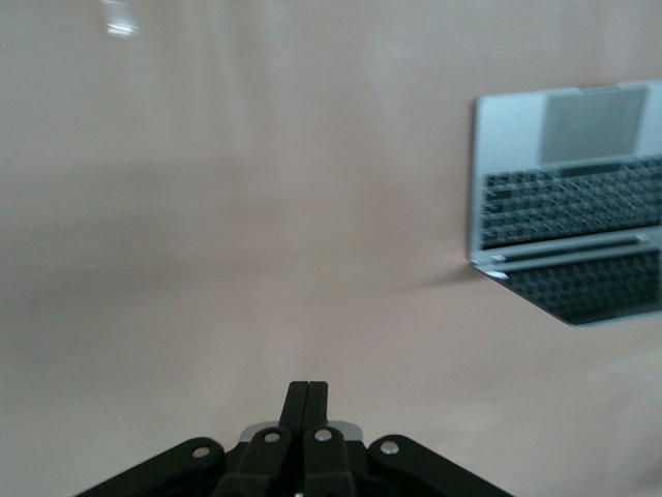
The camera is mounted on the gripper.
camera depth of the spot at pixel (443,342): 59.0 cm
camera-nearest of the spot at pixel (131,254) and the spot at pixel (58,76): The spot at pixel (58,76)
which nearer the spot at pixel (150,214) vs the spot at pixel (401,283): The spot at pixel (150,214)
the spot at pixel (131,254) / the spot at pixel (640,39) distance: 64.4 cm
the spot at pixel (50,349) depth (from camera): 50.1 cm
the spot at pixel (640,39) camera distance: 46.3 cm
est. distance the spot at pixel (50,349) to the spot at pixel (150,214): 22.7 cm
